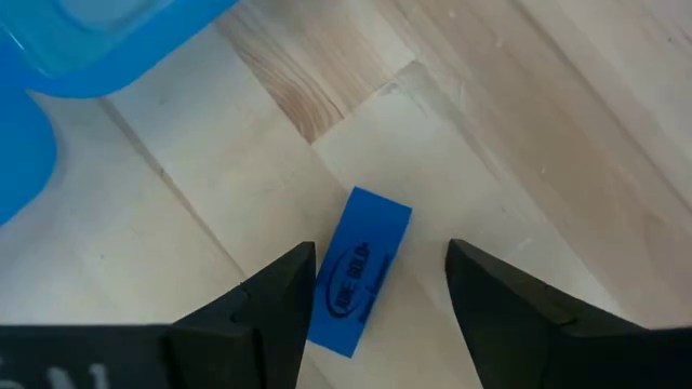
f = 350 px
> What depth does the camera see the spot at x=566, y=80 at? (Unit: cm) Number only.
10.8
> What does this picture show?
A black two-fingered gripper is positioned around a small blue block with dark printing on a light wooden surface, with a blue plastic object in the top left corner.
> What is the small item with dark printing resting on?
It is resting on a light wooden surface.
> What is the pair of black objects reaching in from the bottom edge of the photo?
Gripper fingers
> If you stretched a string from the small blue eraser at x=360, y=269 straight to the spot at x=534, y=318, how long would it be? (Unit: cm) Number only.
5.3
